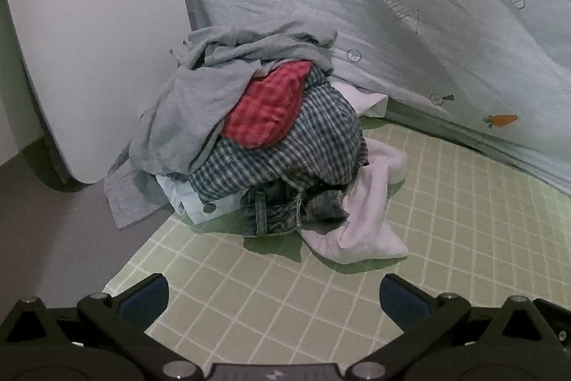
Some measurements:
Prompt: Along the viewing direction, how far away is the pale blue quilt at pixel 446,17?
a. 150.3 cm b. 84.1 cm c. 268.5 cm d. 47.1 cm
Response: d.

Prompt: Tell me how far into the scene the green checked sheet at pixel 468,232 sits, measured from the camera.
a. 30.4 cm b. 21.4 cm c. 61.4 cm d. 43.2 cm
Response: d.

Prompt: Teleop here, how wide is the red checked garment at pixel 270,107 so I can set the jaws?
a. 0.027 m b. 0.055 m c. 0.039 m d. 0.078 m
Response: d.

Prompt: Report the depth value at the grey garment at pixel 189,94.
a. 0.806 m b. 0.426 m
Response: b.

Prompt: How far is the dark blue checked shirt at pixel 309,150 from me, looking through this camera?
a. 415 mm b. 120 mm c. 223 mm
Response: a.

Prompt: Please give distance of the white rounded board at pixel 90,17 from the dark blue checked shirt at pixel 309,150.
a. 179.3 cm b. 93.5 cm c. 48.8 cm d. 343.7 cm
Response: c.

